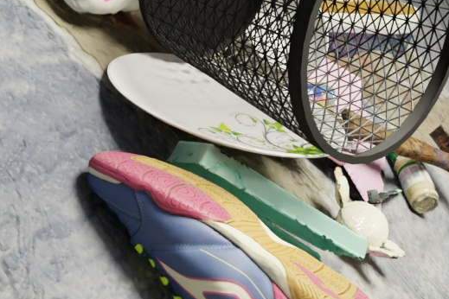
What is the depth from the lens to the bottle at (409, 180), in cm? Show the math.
Edge pixels: (394, 153), (422, 214)
Physical size across the view ≈ 8.9 cm
Apparent size = √((422 - 394)² + (214 - 153)²) = 67 px
Focal length ≈ 790 px
Distance from the camera = focal length · physical size / apparent size = 790 · 8.9 / 67 = 104.9 cm
